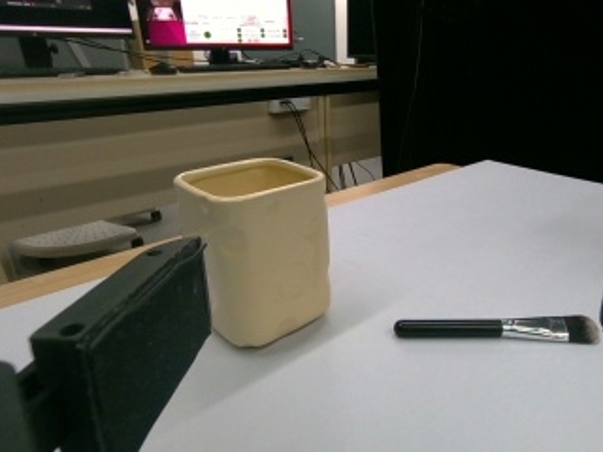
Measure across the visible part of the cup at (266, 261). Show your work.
True size: about 13.0 cm
Opposite edges: (244, 160), (282, 335)
Size in the image = sqrt((282 - 244)^2 + (335 - 160)^2) = 179 px
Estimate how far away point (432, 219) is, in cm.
49.1
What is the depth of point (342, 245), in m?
0.426
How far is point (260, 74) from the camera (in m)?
1.458
